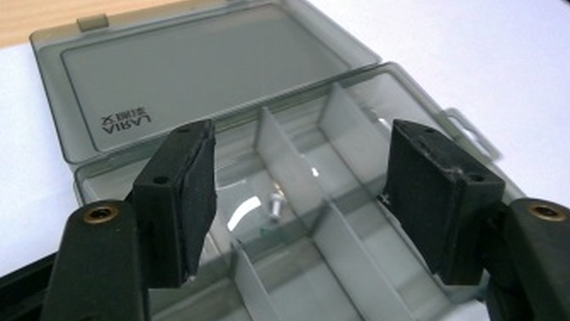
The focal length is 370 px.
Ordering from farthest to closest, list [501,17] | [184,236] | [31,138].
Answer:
[501,17]
[31,138]
[184,236]

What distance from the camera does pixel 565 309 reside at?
0.170 feet

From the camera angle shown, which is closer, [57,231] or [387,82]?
[57,231]

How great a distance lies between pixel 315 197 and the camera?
0.590ft

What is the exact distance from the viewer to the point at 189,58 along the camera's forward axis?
0.830 feet

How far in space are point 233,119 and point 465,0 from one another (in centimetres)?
30.5

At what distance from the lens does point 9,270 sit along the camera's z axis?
17.0 cm

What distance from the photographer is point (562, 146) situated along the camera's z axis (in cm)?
28.0

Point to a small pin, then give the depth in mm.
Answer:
(276, 201), 211 mm

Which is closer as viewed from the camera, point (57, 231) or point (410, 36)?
point (57, 231)

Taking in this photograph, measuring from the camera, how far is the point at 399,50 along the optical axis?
0.305m

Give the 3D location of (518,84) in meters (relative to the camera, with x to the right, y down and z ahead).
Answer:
(0.197, -0.065, 0.311)

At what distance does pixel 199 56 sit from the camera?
255 millimetres

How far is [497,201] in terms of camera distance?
0.254 ft

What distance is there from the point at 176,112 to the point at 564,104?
31.1 centimetres

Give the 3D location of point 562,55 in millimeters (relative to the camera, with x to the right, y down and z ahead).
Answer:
(262, -100, 348)

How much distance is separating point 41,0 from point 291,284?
0.276 meters

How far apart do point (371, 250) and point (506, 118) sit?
0.168 metres
